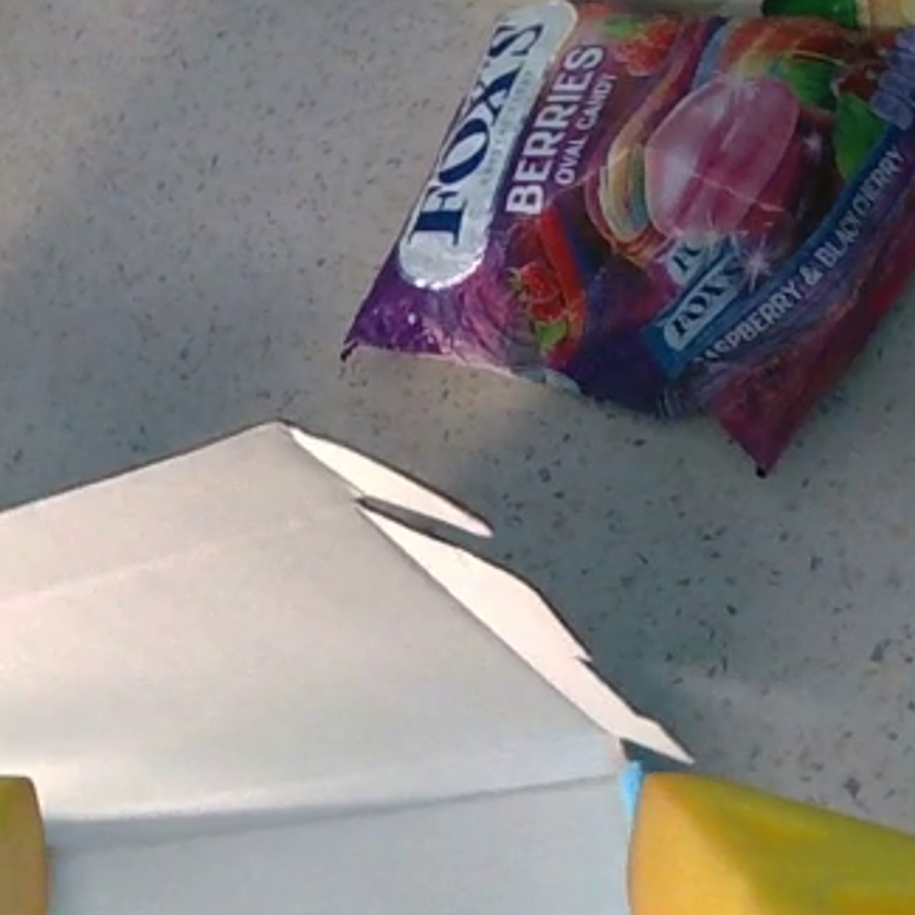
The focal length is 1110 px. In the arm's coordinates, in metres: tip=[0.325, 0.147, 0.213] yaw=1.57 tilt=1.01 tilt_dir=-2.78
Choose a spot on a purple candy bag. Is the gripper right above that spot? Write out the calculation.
Purple candy bag: at (682, 229)
Going straight down, the gripper lands at: (778, 907)
Gap right in the picture ≈ 0.013 m (as if seen from straight overhead; perspective puts the point's pixel left of the landing spot)
Gap up in the picture ≈ 0.158 m
Picture right, in the arm's axes = (cos(yaw), sin(yaw)) = (cos(1.57), sin(1.57)) = (0.001, 1.000)
Picture up, in the arm's axes = (-sin(yaw), cos(yaw)) = (-1.000, 0.001)
Move = gap right × picture right + gap up × picture up = 0.013 × (0.001, 1.000) + 0.158 × (-1.000, 0.001) = (-0.158, 0.013) m
New position = tip + move = (0.325, 0.147) + (-0.158, 0.013) = (0.167, 0.160) m
Distance to move = √((-0.158)² + 0.013²) = 0.159 m
Lined up (within 0.02 m)? 0.159 ≥ 0.02, so no
